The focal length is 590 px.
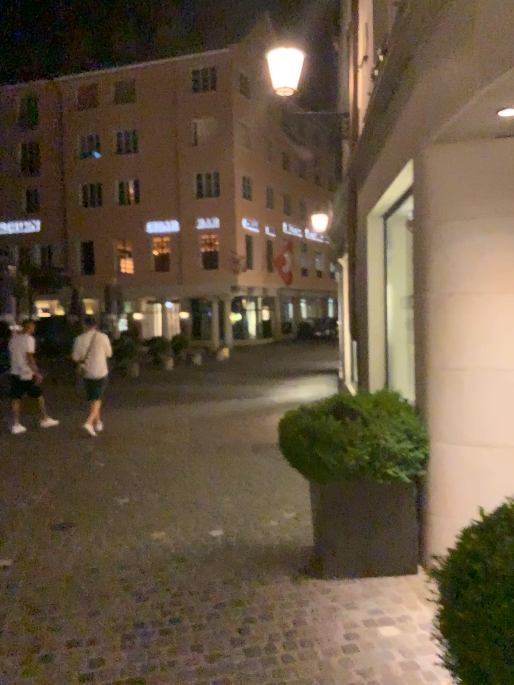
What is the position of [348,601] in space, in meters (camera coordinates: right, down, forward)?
(0.51, 1.47, 3.38)

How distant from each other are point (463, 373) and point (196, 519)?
2.52 meters

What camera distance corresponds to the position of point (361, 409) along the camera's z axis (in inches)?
148

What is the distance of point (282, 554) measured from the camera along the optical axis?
4.09 m

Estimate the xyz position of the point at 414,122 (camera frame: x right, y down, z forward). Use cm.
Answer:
(96, -135, 362)

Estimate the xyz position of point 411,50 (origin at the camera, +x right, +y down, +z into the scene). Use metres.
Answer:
(0.95, -1.79, 3.62)

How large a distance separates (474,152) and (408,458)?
1.89m

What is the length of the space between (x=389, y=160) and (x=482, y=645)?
12.4ft

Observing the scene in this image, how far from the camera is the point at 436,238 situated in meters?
3.61

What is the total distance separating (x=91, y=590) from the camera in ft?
12.1

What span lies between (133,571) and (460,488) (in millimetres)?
2182

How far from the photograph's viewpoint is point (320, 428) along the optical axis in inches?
147

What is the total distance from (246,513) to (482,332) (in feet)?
8.25

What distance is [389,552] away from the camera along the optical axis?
3.75 meters

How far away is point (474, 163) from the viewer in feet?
11.6

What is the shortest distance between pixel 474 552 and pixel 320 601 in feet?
7.09

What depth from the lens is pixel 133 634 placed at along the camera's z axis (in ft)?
10.4

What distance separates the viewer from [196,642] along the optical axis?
121 inches
